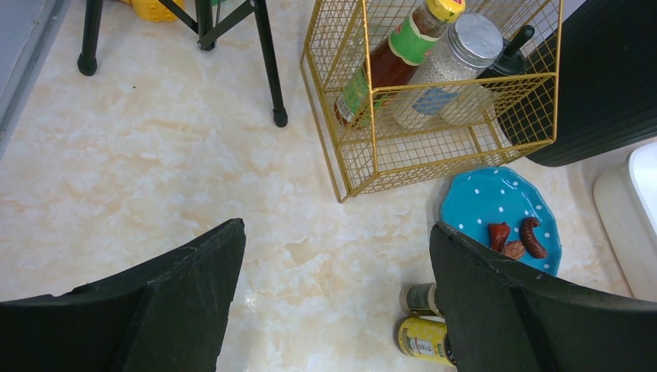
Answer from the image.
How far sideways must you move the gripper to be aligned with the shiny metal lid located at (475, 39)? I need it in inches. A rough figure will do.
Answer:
5 to the right
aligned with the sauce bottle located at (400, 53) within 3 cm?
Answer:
Nope.
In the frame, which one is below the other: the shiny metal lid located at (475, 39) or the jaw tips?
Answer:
The jaw tips.
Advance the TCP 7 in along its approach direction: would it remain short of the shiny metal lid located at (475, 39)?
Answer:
Yep.
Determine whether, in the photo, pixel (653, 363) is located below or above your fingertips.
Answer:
Below.
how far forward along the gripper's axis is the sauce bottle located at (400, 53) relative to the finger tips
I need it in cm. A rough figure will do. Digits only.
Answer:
21
